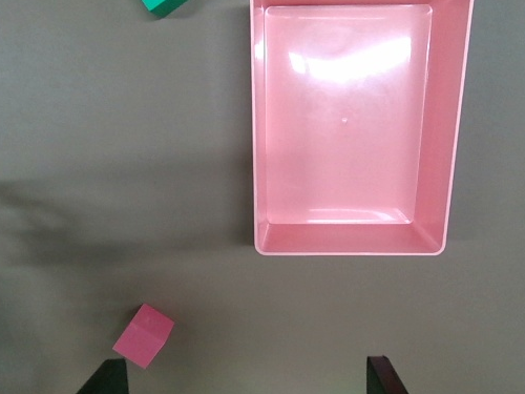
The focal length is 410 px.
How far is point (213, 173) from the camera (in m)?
0.593
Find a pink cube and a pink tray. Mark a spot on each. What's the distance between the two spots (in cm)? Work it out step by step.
Pink cube: pixel (144, 336), depth ≈ 61.1 cm
Pink tray: pixel (359, 56), depth ≈ 54.0 cm
Gap in the image plane ≈ 50.2 cm
Depth gap = 61.1 − 54.0 = 7.1 cm
Distance = √(gap in the image plane² + depth gap²) = √(50.2² + 7.1²) = 50.7 cm
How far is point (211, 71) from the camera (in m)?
0.552
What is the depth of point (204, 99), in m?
0.563
